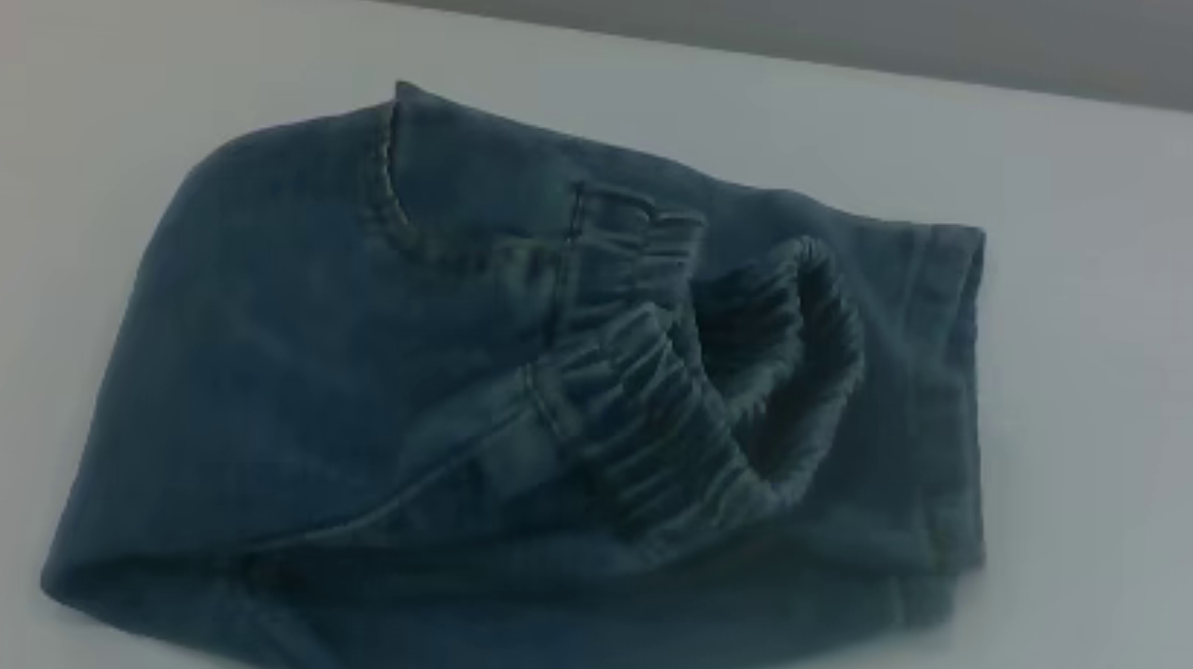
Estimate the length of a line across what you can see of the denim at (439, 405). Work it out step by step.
Actual size ≈ 30.4 cm
Edge pixels: (123, 326), (981, 543)
Size in the image = √((981 - 123)² + (543 - 326)²) = 885 px
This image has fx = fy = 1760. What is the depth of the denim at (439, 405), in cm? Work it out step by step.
Depth = focal length × actual size / size in the image = 1760 × 30.4 / 885 = 60.5 cm
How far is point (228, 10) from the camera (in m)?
0.794
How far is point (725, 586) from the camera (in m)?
0.574
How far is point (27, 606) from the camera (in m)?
0.583
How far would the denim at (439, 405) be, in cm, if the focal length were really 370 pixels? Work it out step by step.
Depth = focal length × actual size / size in the image = 370 × 30.4 / 885 = 12.7 cm
